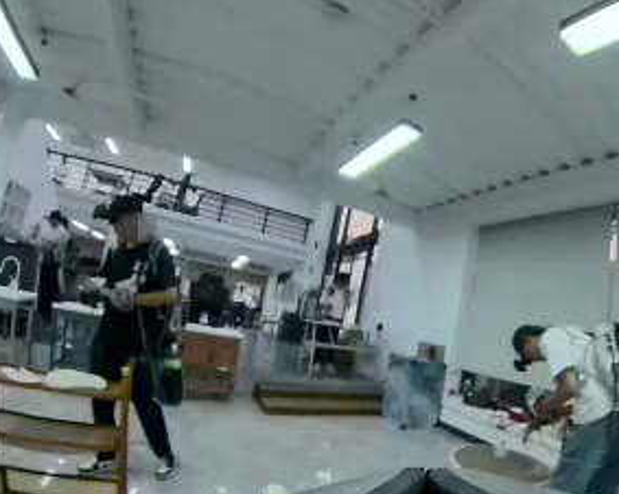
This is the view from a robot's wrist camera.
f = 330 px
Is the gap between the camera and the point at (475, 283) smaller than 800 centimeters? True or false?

True

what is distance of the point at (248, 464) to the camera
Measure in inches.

Relative to the camera, the point at (248, 464) sits at a depth of 80.3 inches.

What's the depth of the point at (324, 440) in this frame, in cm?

The camera is separated from the point at (324, 440) by 260.8 centimeters.

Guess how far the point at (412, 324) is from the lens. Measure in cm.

The point at (412, 324) sits 410.7 centimeters from the camera.

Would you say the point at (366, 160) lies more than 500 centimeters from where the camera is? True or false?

False

